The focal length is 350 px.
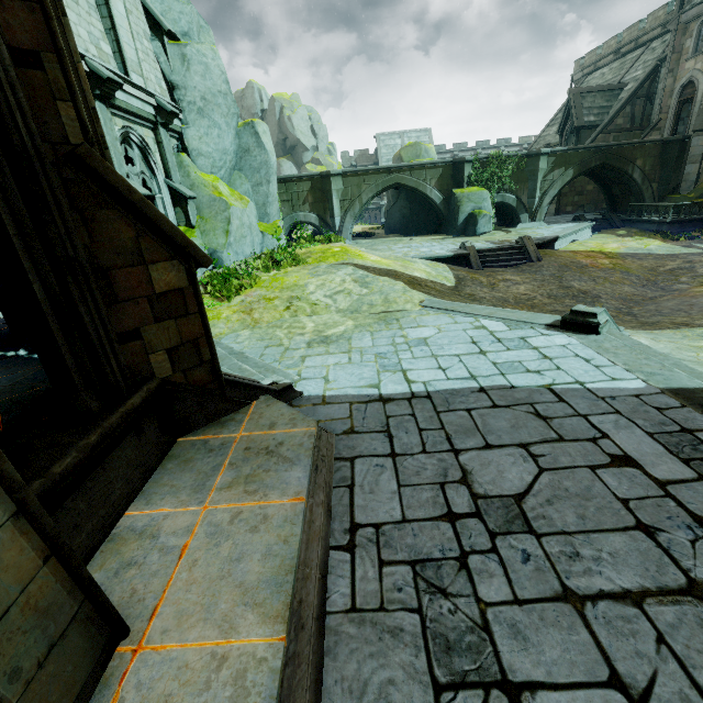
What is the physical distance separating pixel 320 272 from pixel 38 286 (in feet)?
30.0

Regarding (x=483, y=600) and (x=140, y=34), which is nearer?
(x=483, y=600)

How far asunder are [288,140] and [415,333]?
55.1 metres

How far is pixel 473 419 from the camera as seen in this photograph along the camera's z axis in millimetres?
4637

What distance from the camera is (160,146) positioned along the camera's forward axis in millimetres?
11695

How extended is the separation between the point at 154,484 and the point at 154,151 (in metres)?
12.0

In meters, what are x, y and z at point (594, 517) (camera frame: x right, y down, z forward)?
(2.16, 1.48, 3.12)

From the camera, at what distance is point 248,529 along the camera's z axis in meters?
2.98

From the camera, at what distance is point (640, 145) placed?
79.7ft

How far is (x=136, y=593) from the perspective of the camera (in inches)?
101

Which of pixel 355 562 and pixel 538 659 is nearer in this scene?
pixel 538 659

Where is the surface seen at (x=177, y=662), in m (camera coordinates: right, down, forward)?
(-1.06, 1.89, 2.13)

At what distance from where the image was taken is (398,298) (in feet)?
32.6

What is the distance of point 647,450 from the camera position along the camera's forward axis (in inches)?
151

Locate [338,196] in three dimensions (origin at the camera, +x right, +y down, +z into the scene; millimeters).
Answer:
(-909, -11186, 25297)

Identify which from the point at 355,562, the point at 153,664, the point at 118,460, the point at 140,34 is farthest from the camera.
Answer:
the point at 140,34

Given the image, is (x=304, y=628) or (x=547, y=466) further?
(x=547, y=466)

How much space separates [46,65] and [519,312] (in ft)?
27.8

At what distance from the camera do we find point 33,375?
5.23m

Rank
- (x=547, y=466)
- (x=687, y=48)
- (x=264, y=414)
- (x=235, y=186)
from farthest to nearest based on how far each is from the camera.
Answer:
(x=687, y=48), (x=235, y=186), (x=264, y=414), (x=547, y=466)

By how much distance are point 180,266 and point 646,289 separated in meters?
17.6

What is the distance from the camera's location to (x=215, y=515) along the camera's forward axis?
3.15 meters

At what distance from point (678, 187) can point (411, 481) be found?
33976mm
